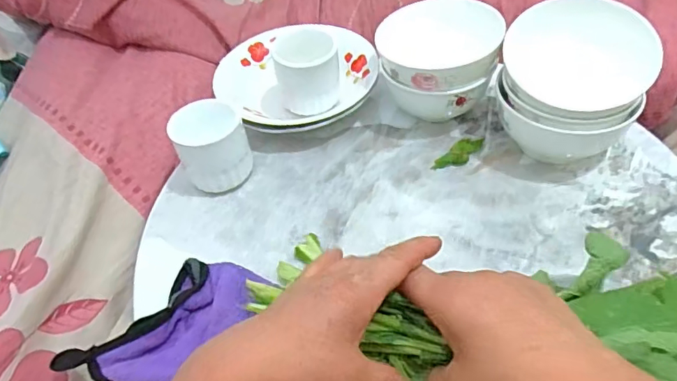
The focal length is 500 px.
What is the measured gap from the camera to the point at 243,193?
484 mm

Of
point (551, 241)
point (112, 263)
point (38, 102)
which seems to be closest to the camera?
point (551, 241)

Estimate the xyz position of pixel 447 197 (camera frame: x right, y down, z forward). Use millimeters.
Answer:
(98, 7, 454)

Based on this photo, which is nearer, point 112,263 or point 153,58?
point 112,263

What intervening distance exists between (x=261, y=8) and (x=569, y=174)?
1.345 ft

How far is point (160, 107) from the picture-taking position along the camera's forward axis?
1.780 ft

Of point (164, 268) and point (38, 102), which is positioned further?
point (38, 102)

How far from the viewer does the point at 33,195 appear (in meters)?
0.480

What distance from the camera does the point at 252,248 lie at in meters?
0.436

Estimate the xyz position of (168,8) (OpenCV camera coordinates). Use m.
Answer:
(-0.205, -0.220, 0.605)

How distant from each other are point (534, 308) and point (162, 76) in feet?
1.539

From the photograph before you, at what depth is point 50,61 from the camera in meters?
0.629

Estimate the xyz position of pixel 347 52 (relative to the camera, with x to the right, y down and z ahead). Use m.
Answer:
(0.011, -0.157, 0.571)

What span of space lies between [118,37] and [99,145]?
18.5 centimetres

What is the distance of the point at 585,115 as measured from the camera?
413mm

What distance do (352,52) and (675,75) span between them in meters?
0.320

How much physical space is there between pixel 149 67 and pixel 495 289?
1.571 feet

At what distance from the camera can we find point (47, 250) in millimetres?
438

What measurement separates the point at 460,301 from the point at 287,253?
19.7 centimetres

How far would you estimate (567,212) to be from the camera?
430 millimetres

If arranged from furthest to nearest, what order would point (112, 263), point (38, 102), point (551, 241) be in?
1. point (38, 102)
2. point (112, 263)
3. point (551, 241)

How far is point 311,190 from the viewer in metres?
0.475

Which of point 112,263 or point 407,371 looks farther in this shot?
point 112,263
